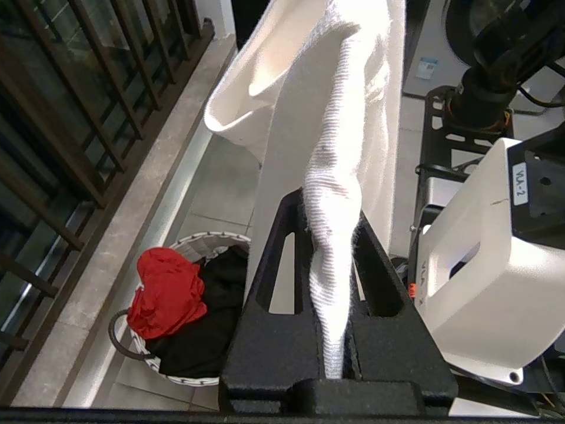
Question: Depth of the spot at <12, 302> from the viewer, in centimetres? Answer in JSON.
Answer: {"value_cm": 83.3}

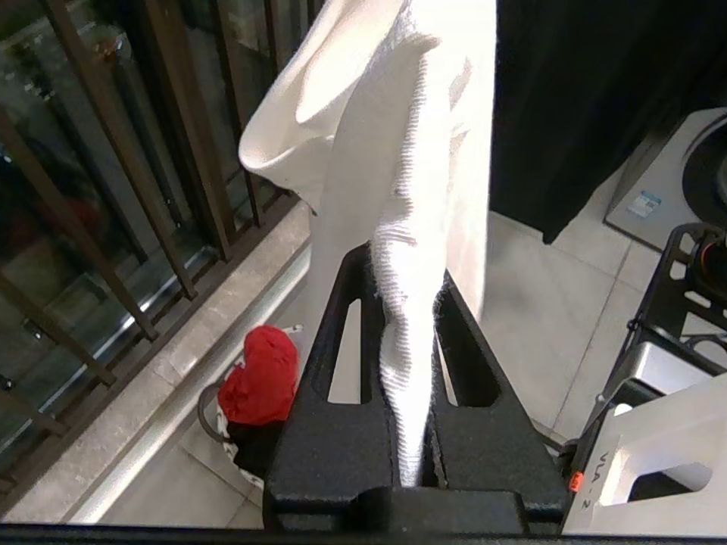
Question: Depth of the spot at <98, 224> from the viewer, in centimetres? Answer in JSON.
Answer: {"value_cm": 82.6}

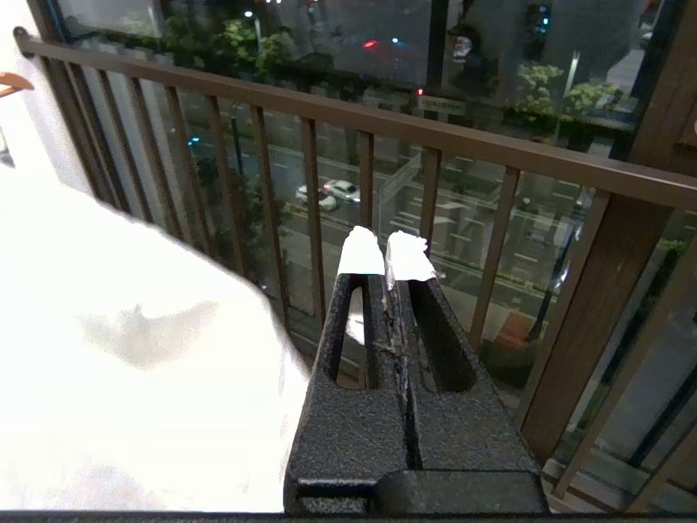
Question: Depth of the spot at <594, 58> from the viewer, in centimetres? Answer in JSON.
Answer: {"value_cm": 55.7}

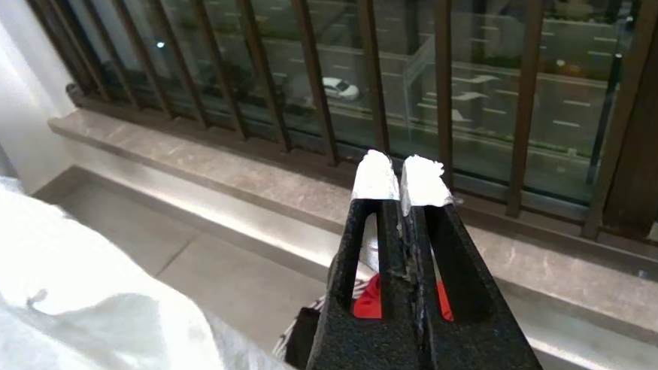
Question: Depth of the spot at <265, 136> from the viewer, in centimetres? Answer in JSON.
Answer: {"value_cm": 114.9}

